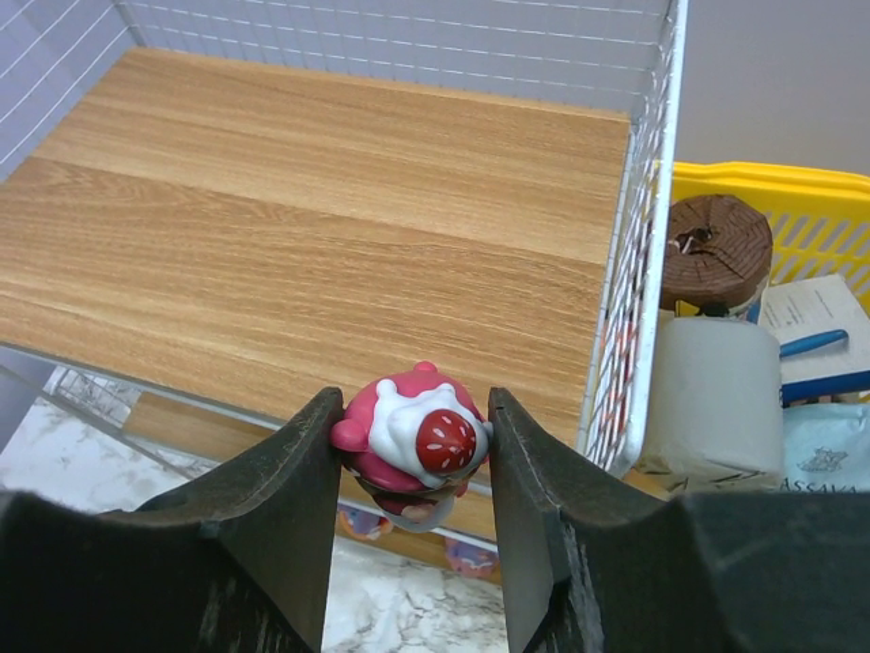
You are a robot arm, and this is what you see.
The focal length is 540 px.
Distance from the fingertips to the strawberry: 37 mm.
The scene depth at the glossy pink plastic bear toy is 114 mm.
